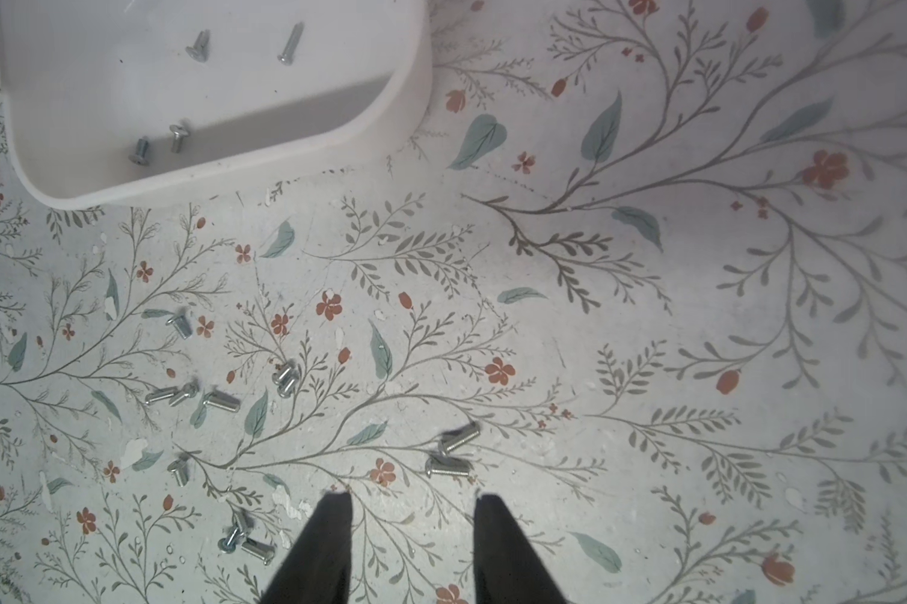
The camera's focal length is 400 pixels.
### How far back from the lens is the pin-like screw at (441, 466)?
roughly 22.3 cm

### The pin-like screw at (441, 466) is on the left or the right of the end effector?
right

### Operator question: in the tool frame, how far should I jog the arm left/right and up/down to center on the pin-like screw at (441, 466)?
right 1.6 cm, then down 9.3 cm

